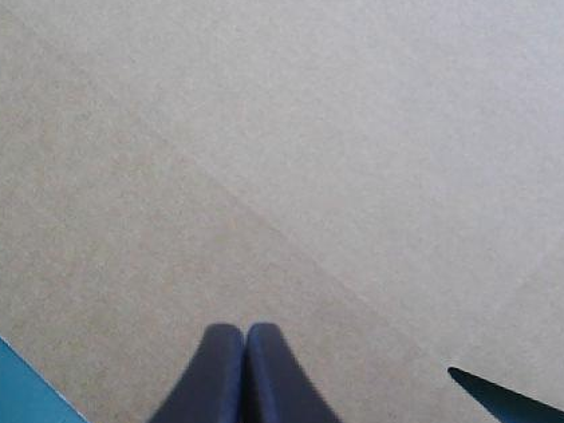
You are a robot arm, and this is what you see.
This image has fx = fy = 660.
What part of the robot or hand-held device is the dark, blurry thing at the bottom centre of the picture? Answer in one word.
Gripper

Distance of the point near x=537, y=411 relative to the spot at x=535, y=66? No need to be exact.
118 millimeters

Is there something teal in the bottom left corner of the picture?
Yes, there is.

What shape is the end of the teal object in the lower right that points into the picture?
It narrows to a slightly rounded point.

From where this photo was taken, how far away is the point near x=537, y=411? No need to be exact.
Approximately 228 millimeters.

